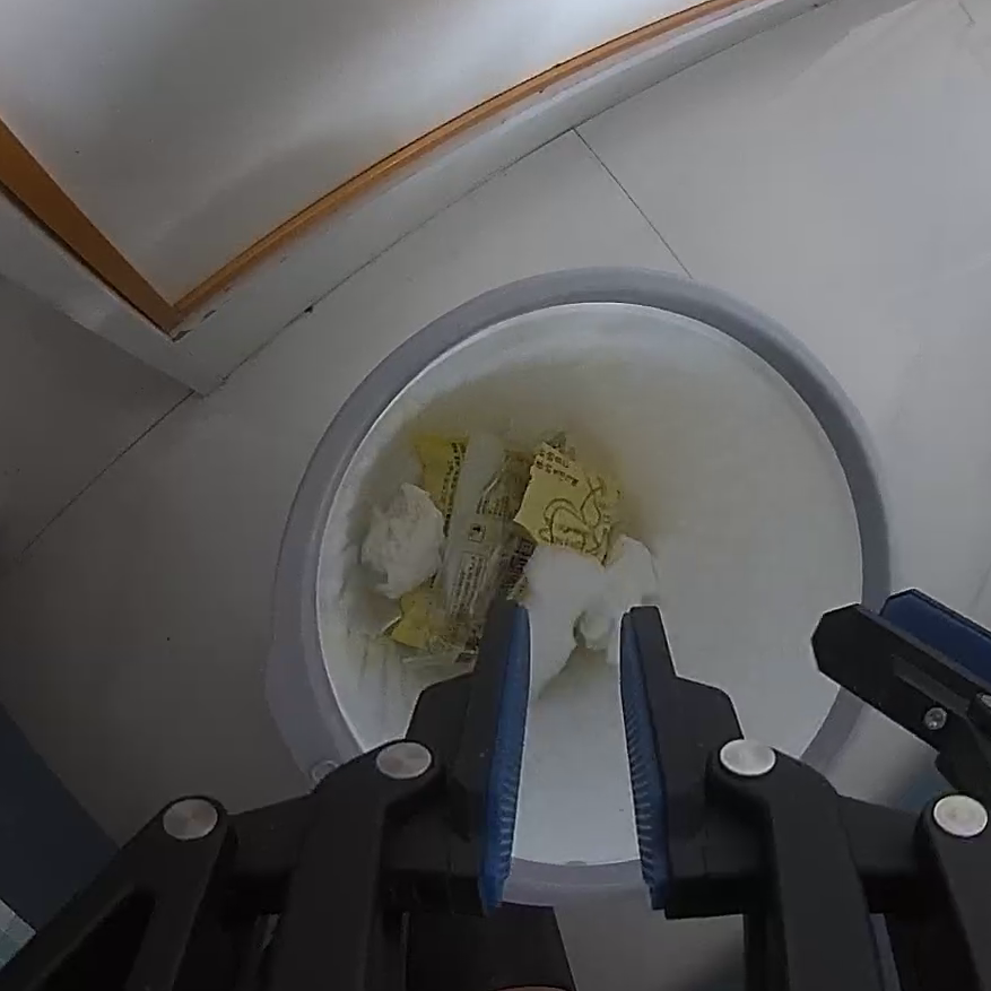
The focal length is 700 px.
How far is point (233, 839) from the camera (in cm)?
6.1
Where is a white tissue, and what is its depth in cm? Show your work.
Pixel: (402, 546)
Edge pixels: (369, 570), (438, 512)
Size in pixels = sqrt((438 - 369)^2 + (570 - 512)^2) = 90 px
Actual size: about 4.7 cm
Distance from the camera = focal length * actual size / size in pixels = 700 * 4.7 / 90 = 36.6 cm
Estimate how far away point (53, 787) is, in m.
0.272
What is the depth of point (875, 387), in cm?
48.0
